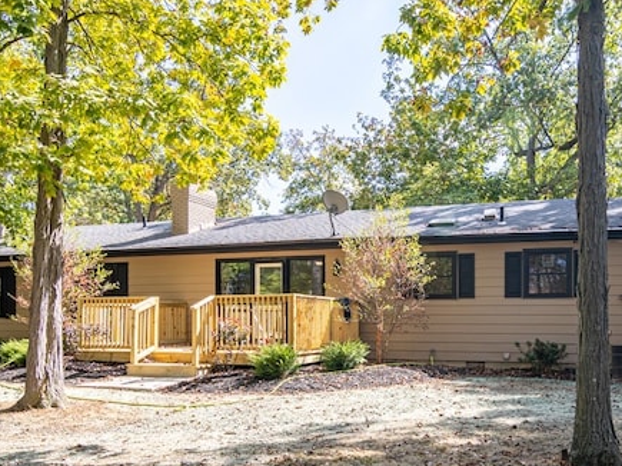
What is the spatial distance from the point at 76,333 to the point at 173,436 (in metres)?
6.84

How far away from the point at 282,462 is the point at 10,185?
864 cm

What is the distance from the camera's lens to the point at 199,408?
768 centimetres

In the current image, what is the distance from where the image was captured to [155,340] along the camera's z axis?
38.2ft

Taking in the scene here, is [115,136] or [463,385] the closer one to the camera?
[115,136]

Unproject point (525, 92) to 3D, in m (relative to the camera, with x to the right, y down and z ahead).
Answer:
(8.08, -5.27, 21.96)

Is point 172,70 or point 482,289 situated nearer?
point 172,70

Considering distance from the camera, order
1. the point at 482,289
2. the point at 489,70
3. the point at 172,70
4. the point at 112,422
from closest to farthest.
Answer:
the point at 112,422 → the point at 172,70 → the point at 482,289 → the point at 489,70

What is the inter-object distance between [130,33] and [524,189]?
1906 centimetres

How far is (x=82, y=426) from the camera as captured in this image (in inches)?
263

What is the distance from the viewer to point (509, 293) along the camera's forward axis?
36.5ft

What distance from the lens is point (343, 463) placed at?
463 centimetres

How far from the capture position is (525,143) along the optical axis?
82.6 feet

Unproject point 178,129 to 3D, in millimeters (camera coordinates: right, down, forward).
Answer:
(-1594, -1238, 7208)

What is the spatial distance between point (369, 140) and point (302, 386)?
1915cm

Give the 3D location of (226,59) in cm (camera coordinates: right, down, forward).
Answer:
(-110, -227, 790)

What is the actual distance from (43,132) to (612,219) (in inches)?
385

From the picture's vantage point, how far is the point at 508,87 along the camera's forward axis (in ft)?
72.7

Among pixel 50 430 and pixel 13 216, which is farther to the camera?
pixel 13 216

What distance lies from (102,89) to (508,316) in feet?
27.0

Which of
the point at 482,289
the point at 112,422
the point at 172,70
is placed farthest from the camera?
the point at 482,289

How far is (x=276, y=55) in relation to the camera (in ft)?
26.7

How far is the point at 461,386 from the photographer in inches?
346
